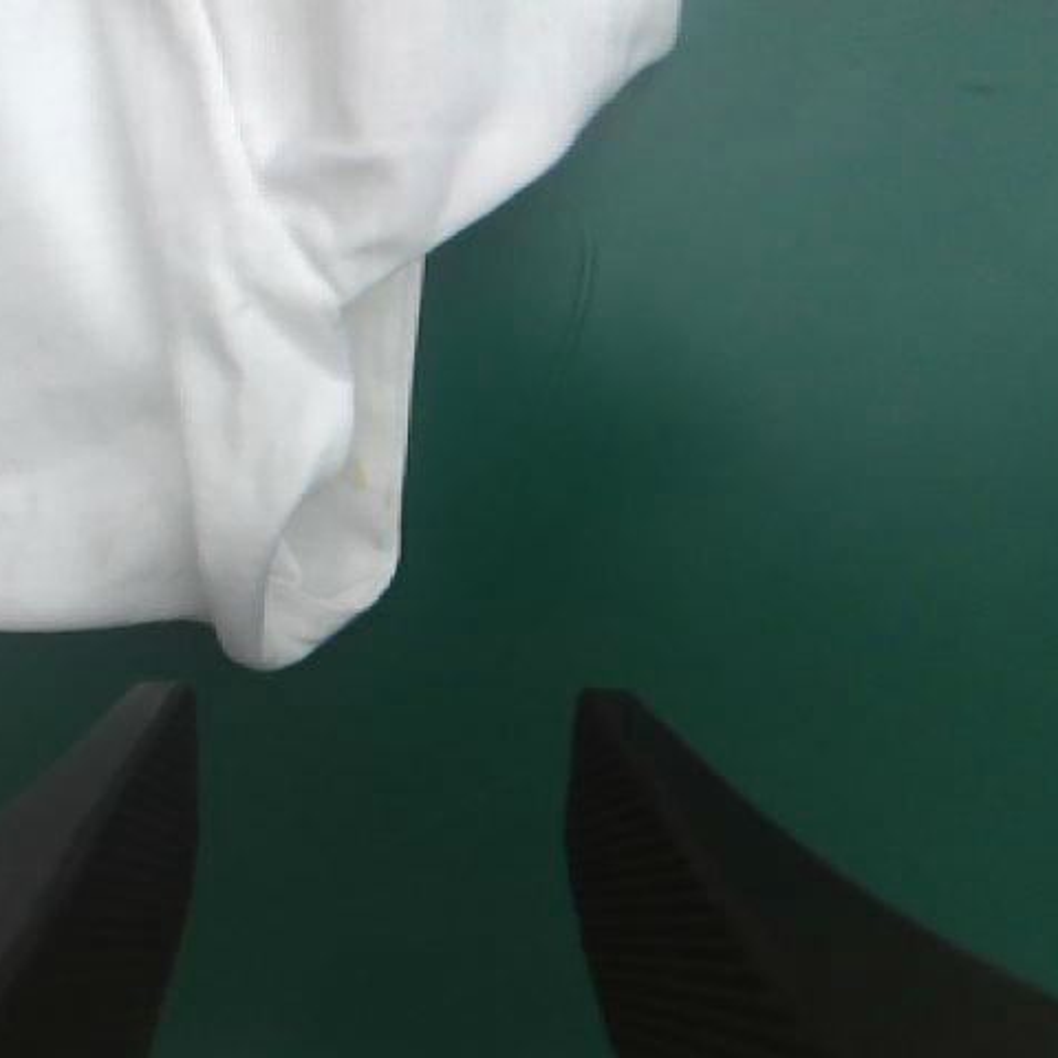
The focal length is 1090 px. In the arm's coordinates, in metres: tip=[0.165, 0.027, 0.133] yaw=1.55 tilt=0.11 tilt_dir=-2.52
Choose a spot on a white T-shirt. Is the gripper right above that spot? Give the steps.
White T-shirt: pixel (47, 281)
Going straight down, the gripper lands at: (400, 587)
Gap right in the image ~ -0.052 m
Gap up in the image ~ 0.047 m
Image right, in the arm's axes = (cos(yaw), sin(yaw)) = (cos(1.55), sin(1.55)) = (0.021, 1.000)
Image up, in the arm's axes = (-sin(yaw), cos(yaw)) = (-1.000, 0.021)
Move = gap right * image right + gap up * image up = -0.052 * (0.021, 1.000) + 0.047 * (-1.000, 0.021) = (-0.048, -0.051) m
Target = tip + move = (0.165, 0.027) + (-0.048, -0.051) = (0.117, -0.024) m
Distance to move = sqrt((-0.048)**2 + (-0.051)**2) = 0.070 m
Lined up (within 0.02 m)? 0.070 >= 0.02, so no
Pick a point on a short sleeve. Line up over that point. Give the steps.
Short sleeve: pixel (395, 120)
Going straight down, the gripper lands at: (400, 587)
Gap right in the image ~ -0.001 m
Gap up in the image ~ 0.070 m
Image right, in the arm's axes = (cos(yaw), sin(yaw)) = (cos(1.55), sin(1.55)) = (0.021, 1.000)
Image up, in the arm's axes = (-sin(yaw), cos(yaw)) = (-1.000, 0.021)
Move = gap right * image right + gap up * image up = -0.001 * (0.021, 1.000) + 0.070 * (-1.000, 0.021) = (-0.070, 0.000) m
Target = tip + move = (0.165, 0.027) + (-0.070, 0.000) = (0.095, 0.027) m
Distance to move = sqrt((-0.070)**2 + 0.000**2) = 0.070 m
Lined up before moving (within 0.02 m)? 0.070 >= 0.02, so no
